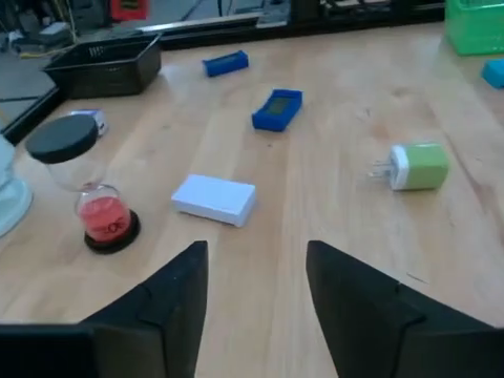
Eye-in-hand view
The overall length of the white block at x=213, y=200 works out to 6.4 cm.
